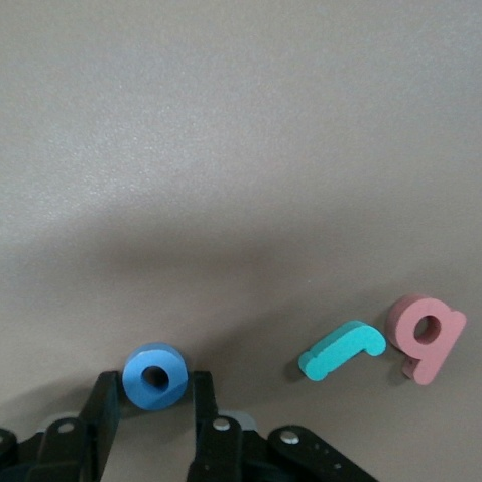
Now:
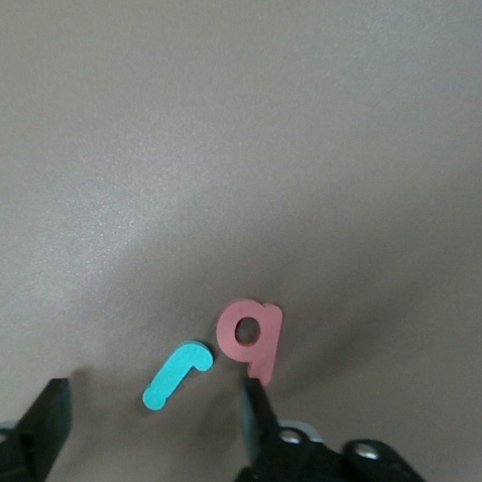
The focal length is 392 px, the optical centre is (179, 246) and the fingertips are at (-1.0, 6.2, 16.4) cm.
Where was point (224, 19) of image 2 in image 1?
out of view
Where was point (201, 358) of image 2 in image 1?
[375, 342]
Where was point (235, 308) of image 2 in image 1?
[423, 304]
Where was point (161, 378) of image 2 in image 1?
[330, 352]
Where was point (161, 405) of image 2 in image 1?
[321, 378]
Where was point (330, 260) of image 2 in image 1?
out of view
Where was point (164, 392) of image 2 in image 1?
[328, 366]
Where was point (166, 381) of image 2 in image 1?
[334, 356]
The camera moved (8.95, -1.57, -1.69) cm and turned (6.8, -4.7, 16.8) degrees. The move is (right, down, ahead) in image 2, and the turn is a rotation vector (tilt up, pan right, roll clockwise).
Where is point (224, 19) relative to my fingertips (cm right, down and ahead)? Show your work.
In image 1: out of view, so can't triangulate
Depth by eye: about 16.7 cm
Right of the camera = (x - centre x) * depth / focal length = (224 - 179) * 16.7 / 392 = 1.9 cm
Down from the camera = (y - centre y) * depth / focal length = (19 - 246) * 16.7 / 392 = -9.7 cm
Offset = (right, down, depth) - fingertips = (1.9, -9.7, 16.7) - (-1.0, 6.2, 16.4) = (2.9, -15.9, 0.3) cm
Would the fingertips close on that exact spot? no
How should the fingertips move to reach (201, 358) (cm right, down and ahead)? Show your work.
In image 1: (375, 342)
Lens distortion: small
Without the rotation = (375, 342) rotated by (-6.8, 4.7, -16.8) degrees = (452, 327)
Disparity in x = 452 - 201 = 251 px
Pixels from centre = 452 - 179 = 273 px
Depth = (focal length * move right - pixels from centre * move ahead) / disparity = (392 * 8.95 - 273 * (-1.69)) / 251 = (3508.4 - (-461.37)) / 251 = 3969.77 / 251 = 15.8 cm
Right of the camera = (x - centre x) * depth / focal length = (201 - 179) * 15.8 / 392 = 0.9 cm
Down from the camera = (y - centre y) * depth / focal length = (358 - 246) * 15.8 / 392 = 4.5 cm
Offset = (right, down, depth) - fingertips = (0.9, 4.5, 15.8) - (-1.0, 6.2, 16.4) = (1.9, -1.7, -0.6) cm
Would the fingertips close on that exact spot? maybe
